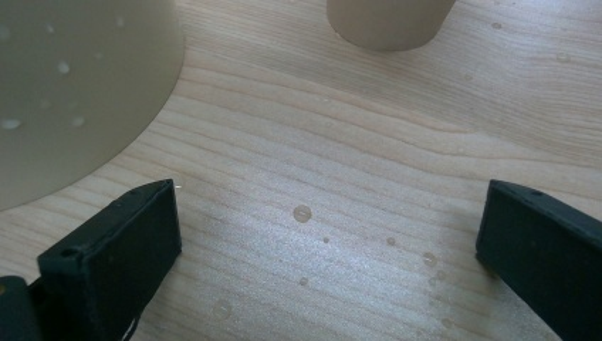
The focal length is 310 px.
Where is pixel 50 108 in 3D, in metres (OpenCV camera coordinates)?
(-0.067, -0.017, 0.082)

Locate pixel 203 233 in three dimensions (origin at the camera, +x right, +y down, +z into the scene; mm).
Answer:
(-31, 20, 99)

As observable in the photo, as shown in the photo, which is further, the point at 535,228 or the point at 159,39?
the point at 159,39

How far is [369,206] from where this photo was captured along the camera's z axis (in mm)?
103

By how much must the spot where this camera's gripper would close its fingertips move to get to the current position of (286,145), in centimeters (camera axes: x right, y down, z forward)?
(-1.4, -1.6, 0.0)

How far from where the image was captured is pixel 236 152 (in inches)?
4.40

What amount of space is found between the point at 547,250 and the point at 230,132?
9.8 centimetres

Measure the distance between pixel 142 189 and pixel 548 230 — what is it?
0.091m

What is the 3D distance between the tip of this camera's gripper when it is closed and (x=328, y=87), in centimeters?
4.2

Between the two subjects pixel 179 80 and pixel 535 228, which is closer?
pixel 535 228

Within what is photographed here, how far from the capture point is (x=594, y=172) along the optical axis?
0.108 metres

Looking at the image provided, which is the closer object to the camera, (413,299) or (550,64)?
(413,299)

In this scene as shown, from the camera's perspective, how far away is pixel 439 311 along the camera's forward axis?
0.089 meters

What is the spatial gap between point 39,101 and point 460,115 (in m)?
0.135

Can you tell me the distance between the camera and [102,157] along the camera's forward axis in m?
0.107

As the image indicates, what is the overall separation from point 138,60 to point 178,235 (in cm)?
5.9

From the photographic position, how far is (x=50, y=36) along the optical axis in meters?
0.073

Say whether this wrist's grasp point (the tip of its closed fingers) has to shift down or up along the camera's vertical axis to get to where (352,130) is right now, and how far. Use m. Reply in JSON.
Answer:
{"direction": "up", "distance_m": 0.022}

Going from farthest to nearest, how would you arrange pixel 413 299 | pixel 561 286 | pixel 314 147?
pixel 314 147
pixel 413 299
pixel 561 286

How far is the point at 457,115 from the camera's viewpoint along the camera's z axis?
0.389 ft

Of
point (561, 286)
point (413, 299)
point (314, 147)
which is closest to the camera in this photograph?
point (561, 286)

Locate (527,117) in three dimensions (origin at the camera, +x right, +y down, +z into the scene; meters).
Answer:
(0.088, -0.021, 0.118)

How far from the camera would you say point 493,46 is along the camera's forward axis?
0.443 feet

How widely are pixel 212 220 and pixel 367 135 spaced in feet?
0.206

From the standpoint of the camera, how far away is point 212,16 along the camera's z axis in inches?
5.70

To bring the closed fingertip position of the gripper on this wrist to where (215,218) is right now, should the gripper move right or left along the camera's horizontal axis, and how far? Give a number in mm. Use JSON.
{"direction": "left", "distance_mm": 37}

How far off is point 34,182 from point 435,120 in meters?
0.138
